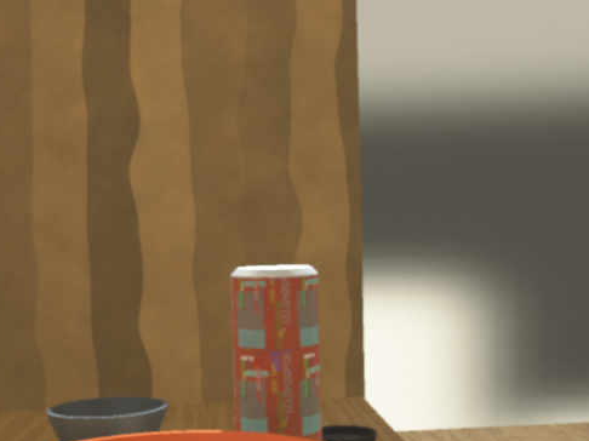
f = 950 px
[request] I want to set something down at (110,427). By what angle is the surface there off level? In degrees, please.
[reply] 71
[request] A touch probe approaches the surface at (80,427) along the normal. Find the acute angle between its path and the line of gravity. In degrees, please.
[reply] 72
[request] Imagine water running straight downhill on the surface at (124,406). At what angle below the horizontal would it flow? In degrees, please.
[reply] 72
